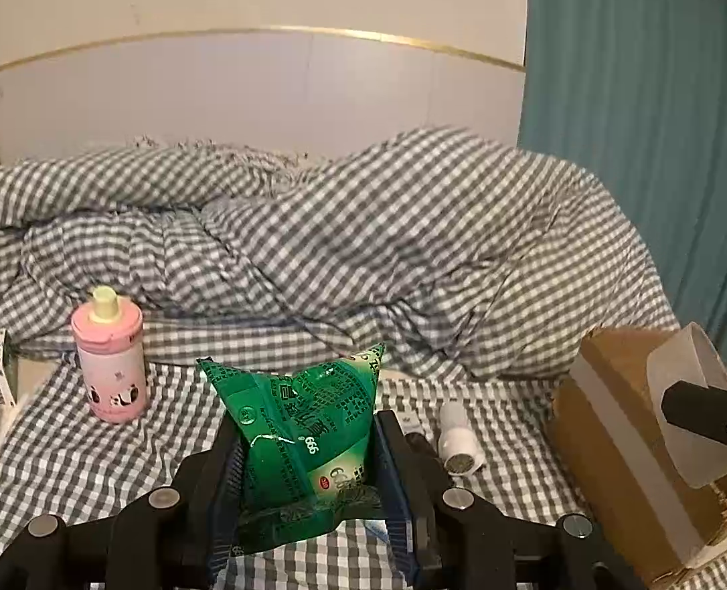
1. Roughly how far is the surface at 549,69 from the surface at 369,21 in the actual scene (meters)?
0.673 m.
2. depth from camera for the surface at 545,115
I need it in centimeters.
132.5 cm.
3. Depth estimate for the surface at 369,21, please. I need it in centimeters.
110.7 cm.
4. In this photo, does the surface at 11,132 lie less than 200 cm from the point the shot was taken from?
Yes.
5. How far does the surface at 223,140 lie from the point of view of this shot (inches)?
47.8 in.
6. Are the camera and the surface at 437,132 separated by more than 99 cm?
No.
